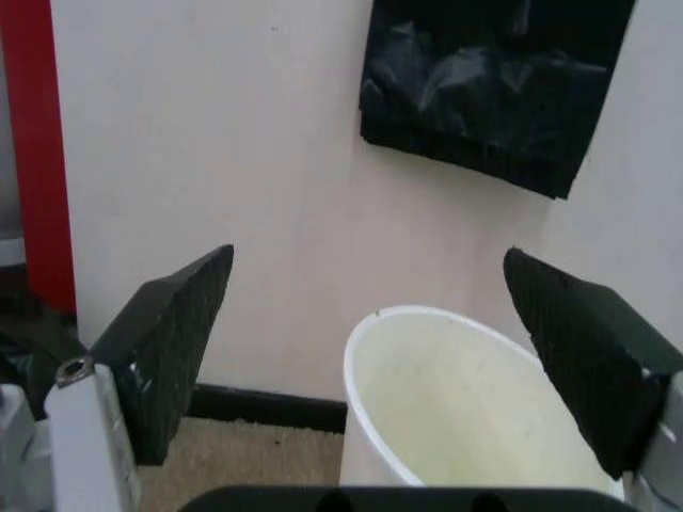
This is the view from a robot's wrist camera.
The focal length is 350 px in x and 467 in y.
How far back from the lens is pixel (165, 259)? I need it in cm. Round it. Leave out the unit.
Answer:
54
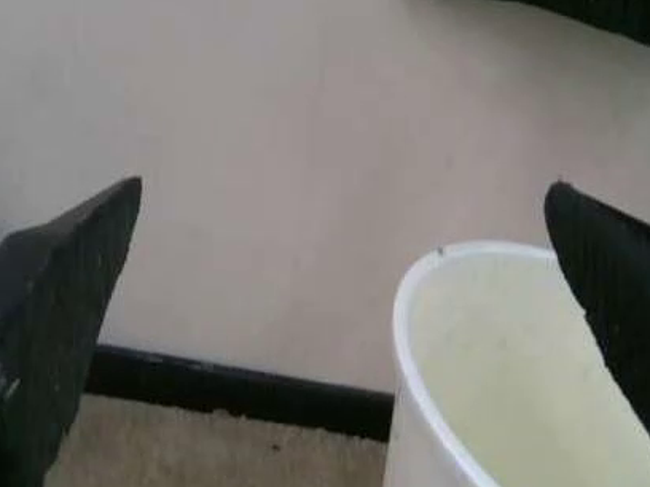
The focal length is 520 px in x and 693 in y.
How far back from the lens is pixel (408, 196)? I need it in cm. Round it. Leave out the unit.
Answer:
55
